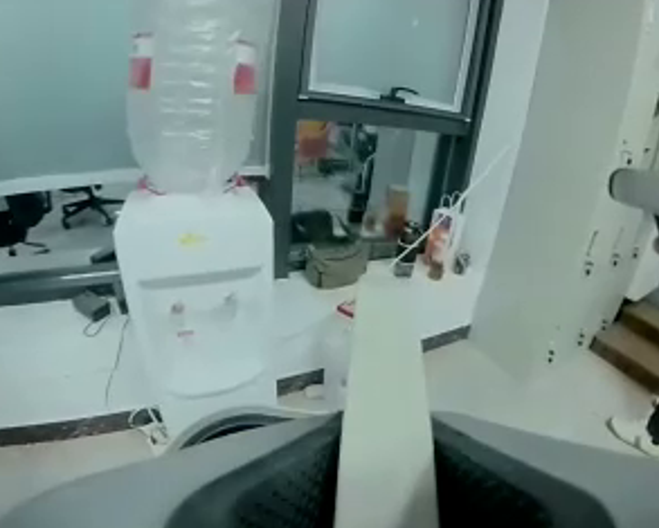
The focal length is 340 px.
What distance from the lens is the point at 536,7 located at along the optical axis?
1.035 metres

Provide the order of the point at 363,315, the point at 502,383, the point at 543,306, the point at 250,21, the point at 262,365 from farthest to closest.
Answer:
the point at 502,383 > the point at 543,306 > the point at 262,365 > the point at 250,21 > the point at 363,315

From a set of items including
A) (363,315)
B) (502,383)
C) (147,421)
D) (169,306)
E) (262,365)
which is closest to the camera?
(363,315)

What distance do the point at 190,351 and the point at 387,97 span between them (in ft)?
3.863

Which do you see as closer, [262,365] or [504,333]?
[262,365]

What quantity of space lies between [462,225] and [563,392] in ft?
3.083

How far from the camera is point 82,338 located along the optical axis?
95.1 cm

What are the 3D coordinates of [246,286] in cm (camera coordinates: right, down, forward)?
(-17.8, 4.8, 72.4)

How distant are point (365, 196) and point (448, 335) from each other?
2.799 ft

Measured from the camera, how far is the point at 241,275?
70.8cm

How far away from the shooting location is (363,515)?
74 millimetres

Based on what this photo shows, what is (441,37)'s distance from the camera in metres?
1.265

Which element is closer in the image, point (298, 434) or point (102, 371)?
point (298, 434)

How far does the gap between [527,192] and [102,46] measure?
164.1 cm

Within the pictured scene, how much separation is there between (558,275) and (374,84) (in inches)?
42.83

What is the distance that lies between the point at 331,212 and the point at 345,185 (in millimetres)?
155

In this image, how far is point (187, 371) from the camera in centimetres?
77.1

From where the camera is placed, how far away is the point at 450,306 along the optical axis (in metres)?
1.540

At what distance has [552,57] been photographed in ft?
3.383

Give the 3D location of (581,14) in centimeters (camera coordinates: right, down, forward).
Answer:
(91.7, -94.6, 87.0)

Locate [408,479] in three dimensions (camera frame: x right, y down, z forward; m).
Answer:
(0.019, 0.057, 0.080)

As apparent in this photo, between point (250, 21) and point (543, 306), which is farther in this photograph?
point (543, 306)

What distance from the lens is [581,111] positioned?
974 millimetres
